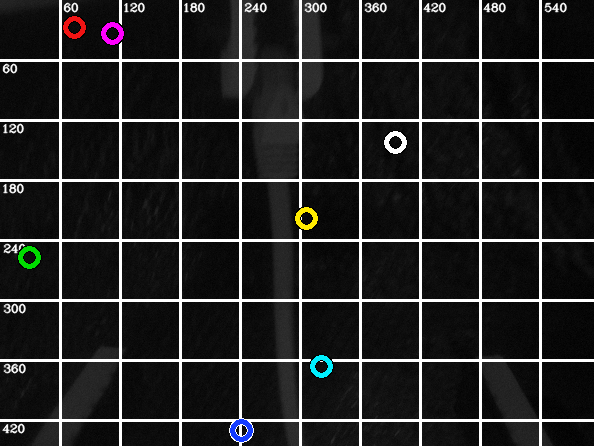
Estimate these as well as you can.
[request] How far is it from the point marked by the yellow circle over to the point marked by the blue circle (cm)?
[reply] 15.7 cm
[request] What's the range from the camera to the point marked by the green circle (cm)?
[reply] 41.8 cm
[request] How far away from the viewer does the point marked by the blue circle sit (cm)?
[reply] 39.7 cm
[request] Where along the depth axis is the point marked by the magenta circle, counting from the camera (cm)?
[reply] 44.1 cm
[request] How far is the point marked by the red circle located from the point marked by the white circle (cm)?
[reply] 26.4 cm
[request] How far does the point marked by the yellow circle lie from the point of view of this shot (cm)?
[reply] 42.2 cm
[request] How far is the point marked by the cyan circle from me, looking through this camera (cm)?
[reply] 40.4 cm
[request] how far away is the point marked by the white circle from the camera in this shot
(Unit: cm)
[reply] 43.1 cm
